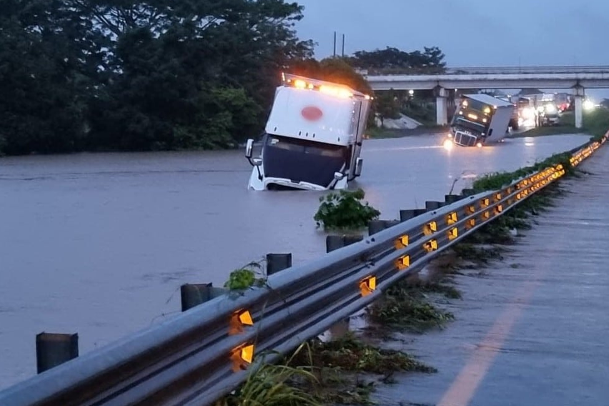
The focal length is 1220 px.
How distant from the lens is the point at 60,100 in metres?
67.0

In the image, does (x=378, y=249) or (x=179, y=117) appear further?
(x=179, y=117)

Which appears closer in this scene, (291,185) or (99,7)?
(291,185)

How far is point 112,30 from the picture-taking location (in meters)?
76.3

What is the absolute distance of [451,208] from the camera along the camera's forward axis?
13.1 m

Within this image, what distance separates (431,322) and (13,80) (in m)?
59.2

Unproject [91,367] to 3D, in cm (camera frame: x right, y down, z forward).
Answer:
(-78, 60, 448)

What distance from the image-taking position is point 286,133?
3350cm

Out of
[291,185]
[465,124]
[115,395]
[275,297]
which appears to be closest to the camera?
[115,395]

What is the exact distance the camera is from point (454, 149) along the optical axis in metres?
66.9

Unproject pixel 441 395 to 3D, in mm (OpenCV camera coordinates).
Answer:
(796, 1113, 7053)

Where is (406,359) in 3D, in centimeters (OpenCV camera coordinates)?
(65, 100, 782)

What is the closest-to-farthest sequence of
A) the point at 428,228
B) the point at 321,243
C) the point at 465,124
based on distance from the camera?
1. the point at 428,228
2. the point at 321,243
3. the point at 465,124

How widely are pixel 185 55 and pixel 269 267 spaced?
215 ft

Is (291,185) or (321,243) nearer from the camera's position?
(321,243)

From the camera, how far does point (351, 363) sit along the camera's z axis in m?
7.64

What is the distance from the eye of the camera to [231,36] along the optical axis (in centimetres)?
7366

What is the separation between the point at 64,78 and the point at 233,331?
66.0 meters

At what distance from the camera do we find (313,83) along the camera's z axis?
113ft

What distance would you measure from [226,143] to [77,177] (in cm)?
3279

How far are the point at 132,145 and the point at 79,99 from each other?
13.5ft

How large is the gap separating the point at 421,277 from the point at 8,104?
185 ft

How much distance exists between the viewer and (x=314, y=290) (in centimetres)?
752
